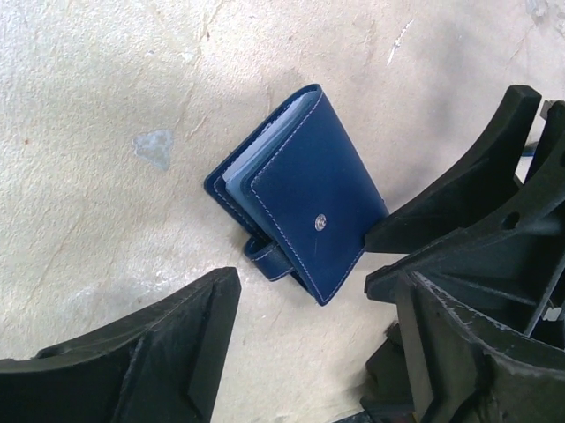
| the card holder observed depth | 19 centimeters |
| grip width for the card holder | 8 centimeters |
